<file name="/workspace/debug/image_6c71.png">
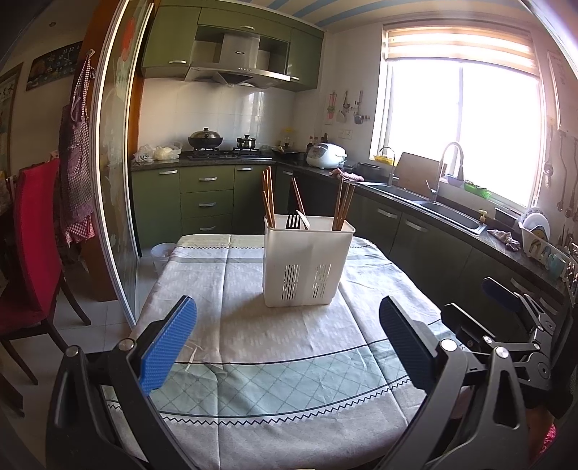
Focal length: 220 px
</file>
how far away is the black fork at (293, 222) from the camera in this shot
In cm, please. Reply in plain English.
From the lens, the black fork at (293, 222) is about 38.3 cm away.
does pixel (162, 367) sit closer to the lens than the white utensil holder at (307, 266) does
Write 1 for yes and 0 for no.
1
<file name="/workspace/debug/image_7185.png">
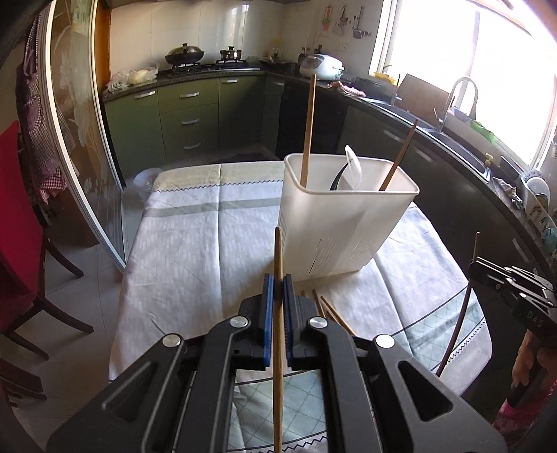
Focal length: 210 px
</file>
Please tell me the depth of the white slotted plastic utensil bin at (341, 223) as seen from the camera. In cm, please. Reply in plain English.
The z-distance from the camera to the white slotted plastic utensil bin at (341, 223) is 20.1 cm.
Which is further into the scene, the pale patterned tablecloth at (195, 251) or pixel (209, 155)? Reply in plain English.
Between the pale patterned tablecloth at (195, 251) and pixel (209, 155), the more distant from the lens is pixel (209, 155).
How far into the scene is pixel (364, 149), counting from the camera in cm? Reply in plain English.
From the viewpoint of this photo, pixel (364, 149) is 101.0 cm away.
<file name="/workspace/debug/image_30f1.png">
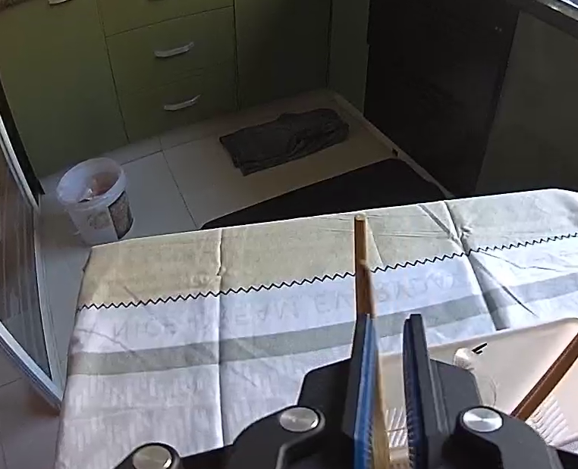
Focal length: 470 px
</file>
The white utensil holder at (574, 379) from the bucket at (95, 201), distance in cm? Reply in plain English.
As the crow flies, the white utensil holder at (574, 379) to the bucket at (95, 201) is 138.9 cm.
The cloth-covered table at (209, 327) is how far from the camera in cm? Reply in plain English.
Seen from the camera, the cloth-covered table at (209, 327) lies at a depth of 40.7 cm.
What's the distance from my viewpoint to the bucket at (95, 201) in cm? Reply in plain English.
Measured from the camera, the bucket at (95, 201) is 135.4 cm away.
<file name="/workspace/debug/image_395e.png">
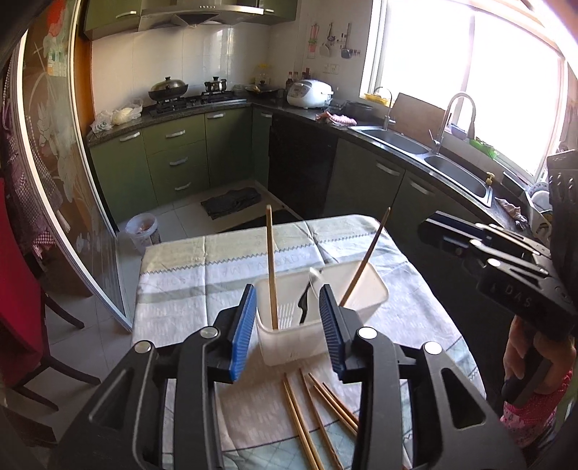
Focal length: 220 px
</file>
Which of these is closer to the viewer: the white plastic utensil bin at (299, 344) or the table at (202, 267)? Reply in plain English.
For the white plastic utensil bin at (299, 344) versus the table at (202, 267), closer to the camera is the white plastic utensil bin.
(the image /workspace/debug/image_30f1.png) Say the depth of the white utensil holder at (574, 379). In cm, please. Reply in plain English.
Along the camera's viewing axis, the white utensil holder at (574, 379) is 18.8 cm out.
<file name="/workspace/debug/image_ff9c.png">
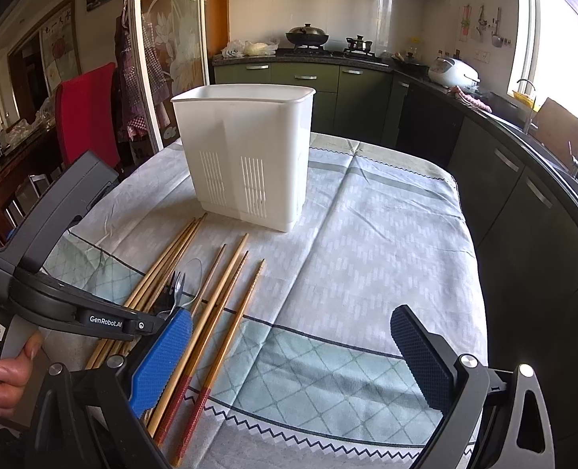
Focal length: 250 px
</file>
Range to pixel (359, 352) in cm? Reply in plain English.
The depth at pixel (359, 352) is 19.1 cm.
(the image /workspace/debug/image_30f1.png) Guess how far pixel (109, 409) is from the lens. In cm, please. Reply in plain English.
Along the camera's viewing axis, pixel (109, 409) is 35.3 cm out.
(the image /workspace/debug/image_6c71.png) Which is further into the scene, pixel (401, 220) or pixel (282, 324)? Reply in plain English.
Between pixel (401, 220) and pixel (282, 324), the greater distance from the camera belongs to pixel (401, 220).
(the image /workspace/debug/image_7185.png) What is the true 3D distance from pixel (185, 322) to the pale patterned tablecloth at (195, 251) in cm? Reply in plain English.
Taking depth into account, pixel (185, 322) and the pale patterned tablecloth at (195, 251) are 10.9 cm apart.
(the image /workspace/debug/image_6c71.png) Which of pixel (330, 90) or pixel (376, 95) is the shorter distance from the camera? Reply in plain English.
When pixel (330, 90) and pixel (376, 95) are compared by distance to the camera, the closer is pixel (376, 95).
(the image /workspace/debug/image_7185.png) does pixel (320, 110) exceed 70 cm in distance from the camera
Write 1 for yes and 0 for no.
1
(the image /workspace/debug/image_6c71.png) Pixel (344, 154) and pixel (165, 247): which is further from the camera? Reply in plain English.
Ranking pixel (344, 154) and pixel (165, 247) by depth, the farther comes out as pixel (344, 154).
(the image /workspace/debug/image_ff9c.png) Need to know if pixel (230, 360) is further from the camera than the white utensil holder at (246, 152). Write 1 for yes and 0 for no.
0
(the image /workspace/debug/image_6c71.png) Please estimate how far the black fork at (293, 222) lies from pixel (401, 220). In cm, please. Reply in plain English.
The Euclidean distance from the black fork at (293, 222) to pixel (401, 220) measures 83.4 cm.
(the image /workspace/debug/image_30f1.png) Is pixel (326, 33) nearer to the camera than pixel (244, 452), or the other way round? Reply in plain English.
Depth-wise, of pixel (244, 452) and pixel (326, 33), the nearer is pixel (244, 452).
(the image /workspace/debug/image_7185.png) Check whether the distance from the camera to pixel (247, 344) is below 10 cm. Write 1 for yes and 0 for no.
1
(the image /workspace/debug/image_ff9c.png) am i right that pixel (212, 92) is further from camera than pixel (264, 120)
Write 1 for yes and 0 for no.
1
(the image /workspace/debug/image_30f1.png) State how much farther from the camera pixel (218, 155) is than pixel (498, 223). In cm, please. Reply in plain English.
The depth offset of pixel (218, 155) relative to pixel (498, 223) is 131.3 cm.
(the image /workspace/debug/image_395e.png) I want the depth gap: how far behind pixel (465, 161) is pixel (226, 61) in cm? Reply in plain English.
The depth of pixel (226, 61) exceeds that of pixel (465, 161) by 59.3 cm.
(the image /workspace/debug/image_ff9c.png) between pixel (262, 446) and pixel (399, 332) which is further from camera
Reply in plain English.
Between pixel (399, 332) and pixel (262, 446), the one that lies farther from the camera is pixel (262, 446).
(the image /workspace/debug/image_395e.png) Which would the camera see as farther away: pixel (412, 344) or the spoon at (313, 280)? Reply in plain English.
Of pixel (412, 344) and the spoon at (313, 280), the camera is farther from pixel (412, 344).
